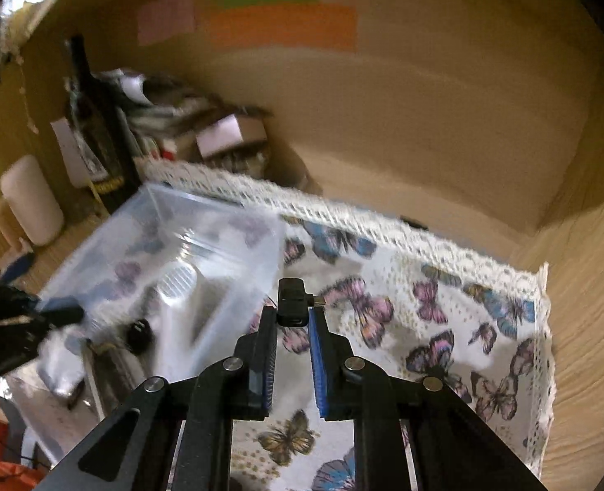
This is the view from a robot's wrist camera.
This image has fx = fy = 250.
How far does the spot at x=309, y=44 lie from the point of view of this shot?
24.2 cm
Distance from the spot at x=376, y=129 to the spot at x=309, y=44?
14.0 cm
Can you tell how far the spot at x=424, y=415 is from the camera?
5.5 cm
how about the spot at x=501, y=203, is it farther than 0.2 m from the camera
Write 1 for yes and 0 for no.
1
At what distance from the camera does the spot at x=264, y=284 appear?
24.9 cm
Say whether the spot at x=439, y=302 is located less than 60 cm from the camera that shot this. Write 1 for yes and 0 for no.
1
